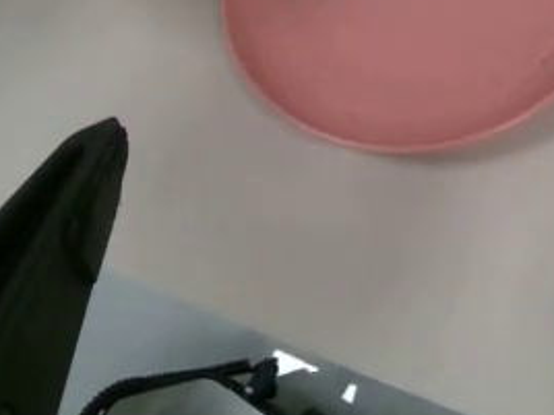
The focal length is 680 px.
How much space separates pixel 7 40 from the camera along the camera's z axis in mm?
354

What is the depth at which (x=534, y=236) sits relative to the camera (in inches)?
9.36

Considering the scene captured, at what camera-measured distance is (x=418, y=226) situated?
0.830 feet

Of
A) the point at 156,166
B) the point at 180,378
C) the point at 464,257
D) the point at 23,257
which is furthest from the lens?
the point at 180,378

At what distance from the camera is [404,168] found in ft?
0.86

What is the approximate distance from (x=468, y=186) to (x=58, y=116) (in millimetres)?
195

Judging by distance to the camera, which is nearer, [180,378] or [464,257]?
[464,257]

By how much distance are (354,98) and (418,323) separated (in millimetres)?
95

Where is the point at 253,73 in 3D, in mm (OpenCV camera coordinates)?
(-10, -57, 283)

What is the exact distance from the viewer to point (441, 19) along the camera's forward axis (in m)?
0.28

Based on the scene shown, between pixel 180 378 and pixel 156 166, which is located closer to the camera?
pixel 156 166

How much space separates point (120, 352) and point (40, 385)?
112.0 centimetres

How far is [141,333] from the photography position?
1162mm

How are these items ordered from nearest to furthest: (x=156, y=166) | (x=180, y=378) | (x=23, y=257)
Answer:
(x=23, y=257)
(x=156, y=166)
(x=180, y=378)

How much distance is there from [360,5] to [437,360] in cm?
15.4

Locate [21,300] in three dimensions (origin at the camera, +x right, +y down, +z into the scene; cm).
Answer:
(-3.1, 1.1, 8.7)

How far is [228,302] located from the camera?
0.889 feet

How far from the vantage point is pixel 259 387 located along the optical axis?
2.929 ft

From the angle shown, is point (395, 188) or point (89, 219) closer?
point (89, 219)

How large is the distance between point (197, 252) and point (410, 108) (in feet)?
0.34

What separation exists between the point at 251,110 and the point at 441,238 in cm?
10.0

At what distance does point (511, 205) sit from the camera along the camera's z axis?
243 millimetres

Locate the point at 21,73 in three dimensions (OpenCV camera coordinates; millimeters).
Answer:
(-126, -67, 344)
